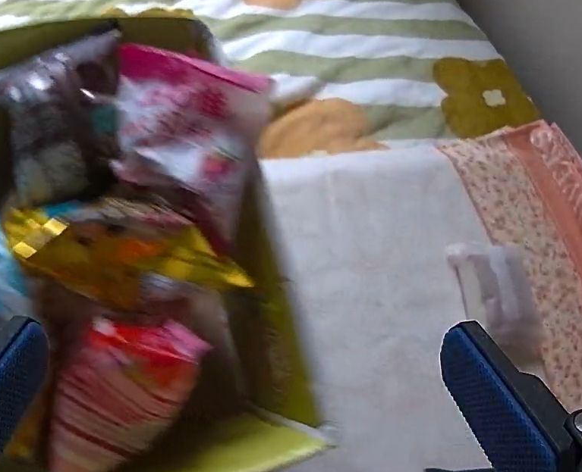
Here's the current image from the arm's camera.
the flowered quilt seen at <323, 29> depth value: 85.9 cm.
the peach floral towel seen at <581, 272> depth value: 44.9 cm.
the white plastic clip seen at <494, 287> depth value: 37.1 cm.
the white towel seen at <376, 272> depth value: 39.1 cm.
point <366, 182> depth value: 44.3 cm.
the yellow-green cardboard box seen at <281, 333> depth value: 23.6 cm.
